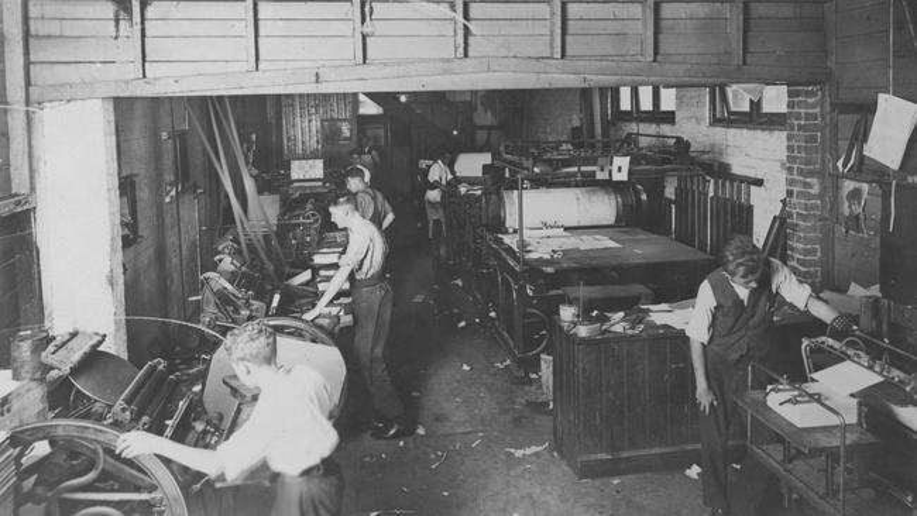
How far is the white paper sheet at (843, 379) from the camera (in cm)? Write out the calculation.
Endpoints: (810, 375), (885, 379)
Physical span ≈ 40.1 cm
Apparent span = √((885 − 810)² + (379 − 375)²) = 75 px
Focal length ≈ 830 px
Distance from the camera = focal length × physical span / apparent span = 830 × 40.1 / 75 = 443.8 cm
